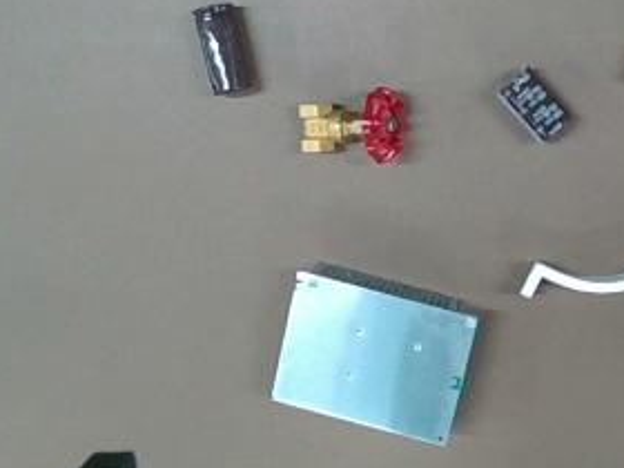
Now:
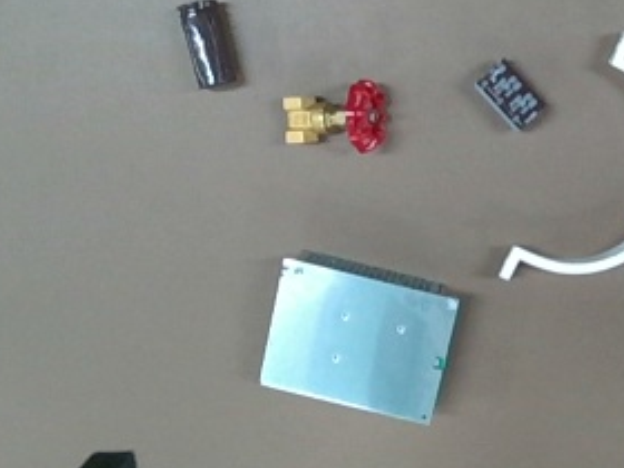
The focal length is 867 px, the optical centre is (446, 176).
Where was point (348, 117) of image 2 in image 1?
[365, 126]
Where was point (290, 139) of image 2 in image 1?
[306, 148]
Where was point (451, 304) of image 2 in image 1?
[469, 321]
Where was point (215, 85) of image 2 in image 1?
[230, 91]
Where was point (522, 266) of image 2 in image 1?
[545, 283]
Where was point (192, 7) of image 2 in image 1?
[208, 11]
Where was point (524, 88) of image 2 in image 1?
[549, 97]
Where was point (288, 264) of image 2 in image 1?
[302, 277]
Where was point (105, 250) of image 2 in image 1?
[119, 259]
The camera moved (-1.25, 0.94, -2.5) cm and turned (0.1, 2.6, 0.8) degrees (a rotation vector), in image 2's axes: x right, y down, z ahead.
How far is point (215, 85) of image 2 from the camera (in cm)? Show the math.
In image 1: (230, 91)
Lens distortion: small
Without the rotation = (230, 91) rotated by (-0.1, -2.6, -0.8) degrees = (187, 95)
Shift in x = 187 - 215 = -28 px
Pixels from centre = 187 - 446 = -259 px
Depth = (focal length · move right - pixels from centre · move ahead) / shift = (867 · (-1.25) - (-259) · (-2.5)) / (-28) = (-1083.75 - 647.5) / (-28) = -1731.25 / (-28) = 61.8 cm
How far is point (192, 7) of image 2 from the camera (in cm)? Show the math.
In image 1: (208, 11)
Lens distortion: small
Without the rotation = (208, 11) rotated by (-0.1, -2.6, -0.8) degrees = (163, 14)
Shift in x = 163 - 192 = -29 px
Pixels from centre = 163 - 446 = -283 px
Depth = (focal length · move right - pixels from centre · move ahead) / shift = (867 · (-1.25) - (-283) · (-2.5)) / (-29) = (-1083.75 - 707.5) / (-29) = -1791.25 / (-29) = 61.8 cm
